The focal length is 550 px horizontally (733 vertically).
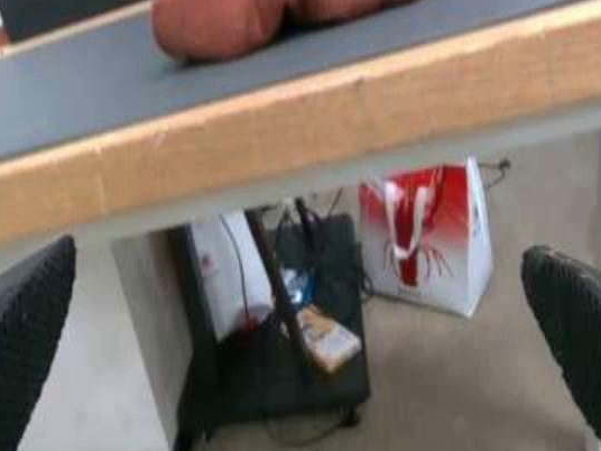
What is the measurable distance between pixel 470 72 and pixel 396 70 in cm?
2.4

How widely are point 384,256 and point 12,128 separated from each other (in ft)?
4.121

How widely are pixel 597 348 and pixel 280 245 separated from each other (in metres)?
1.529

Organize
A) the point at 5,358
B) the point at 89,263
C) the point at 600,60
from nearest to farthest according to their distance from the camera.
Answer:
the point at 5,358, the point at 600,60, the point at 89,263

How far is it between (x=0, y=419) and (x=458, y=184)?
1.257m

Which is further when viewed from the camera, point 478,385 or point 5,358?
point 478,385

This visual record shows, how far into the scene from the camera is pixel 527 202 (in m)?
1.654

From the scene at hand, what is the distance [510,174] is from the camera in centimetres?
179.4

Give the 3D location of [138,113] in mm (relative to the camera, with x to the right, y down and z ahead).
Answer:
(-66, -34, 218)

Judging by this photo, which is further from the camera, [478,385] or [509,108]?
[478,385]

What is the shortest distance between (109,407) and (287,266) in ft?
1.944

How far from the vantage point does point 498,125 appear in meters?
0.196

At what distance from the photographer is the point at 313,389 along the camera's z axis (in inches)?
45.67

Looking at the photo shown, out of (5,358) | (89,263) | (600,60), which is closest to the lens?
(5,358)

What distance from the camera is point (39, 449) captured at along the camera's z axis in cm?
116.0

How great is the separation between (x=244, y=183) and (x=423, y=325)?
1212mm

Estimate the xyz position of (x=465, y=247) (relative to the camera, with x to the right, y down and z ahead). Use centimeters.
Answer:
(37.7, 3.9, 130.4)

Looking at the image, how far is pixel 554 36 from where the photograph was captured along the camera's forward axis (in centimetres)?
18.2

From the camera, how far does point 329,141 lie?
194 millimetres

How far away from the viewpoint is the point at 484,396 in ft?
3.800

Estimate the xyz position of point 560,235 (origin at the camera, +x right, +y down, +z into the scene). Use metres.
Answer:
(0.680, 0.020, 1.515)

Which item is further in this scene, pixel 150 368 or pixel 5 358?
pixel 150 368

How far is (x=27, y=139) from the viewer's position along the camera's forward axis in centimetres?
22.9
